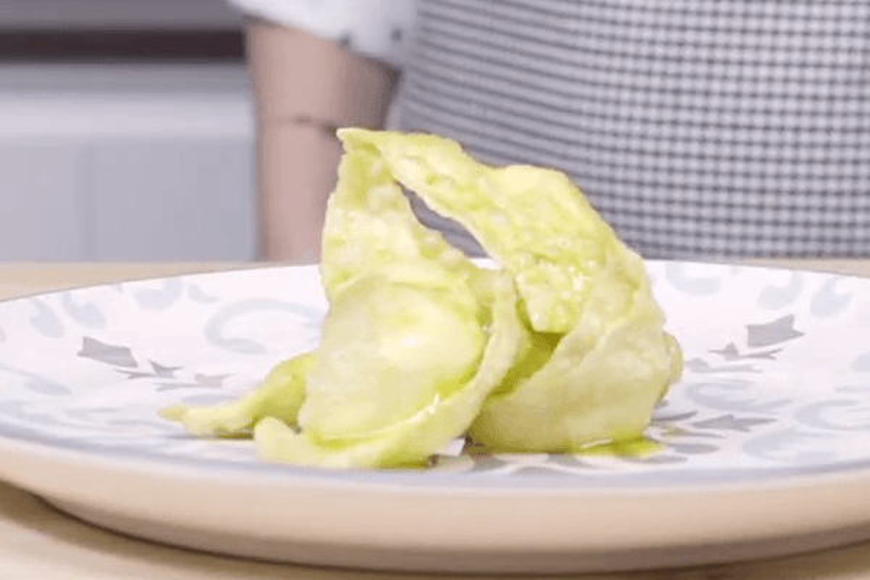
How long is the pale green food @ column 461, row 321, measured along its longest visible side, in metres?
Roughly 0.130 m.
What depth would a depth sensor at the camera report for the pale green food @ column 461, row 321, in metres?
The pale green food @ column 461, row 321 sits about 0.643 m away.
